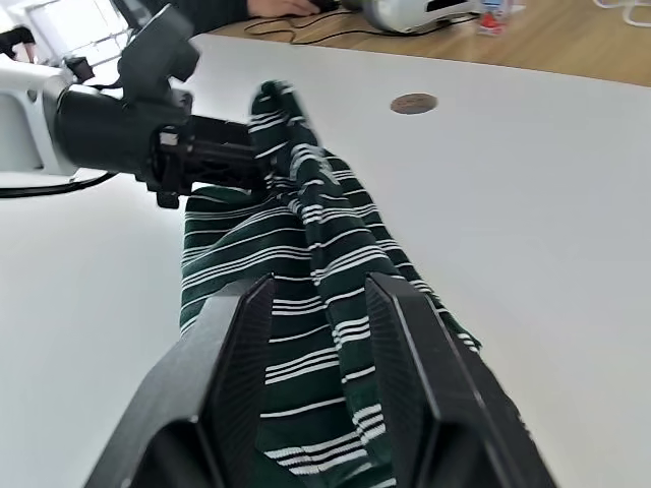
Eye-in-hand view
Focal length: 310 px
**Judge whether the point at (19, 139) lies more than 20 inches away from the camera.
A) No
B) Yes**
A)

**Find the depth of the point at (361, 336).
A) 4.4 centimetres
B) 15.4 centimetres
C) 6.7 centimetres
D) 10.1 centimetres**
B)

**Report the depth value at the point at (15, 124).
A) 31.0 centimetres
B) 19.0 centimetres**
B)

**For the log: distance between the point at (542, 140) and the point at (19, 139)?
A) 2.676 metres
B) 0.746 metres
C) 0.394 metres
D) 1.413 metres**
C)

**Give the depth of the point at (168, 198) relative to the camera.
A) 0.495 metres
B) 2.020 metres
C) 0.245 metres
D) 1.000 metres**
C)

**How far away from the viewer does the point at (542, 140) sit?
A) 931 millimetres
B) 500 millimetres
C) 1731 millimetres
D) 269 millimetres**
D)

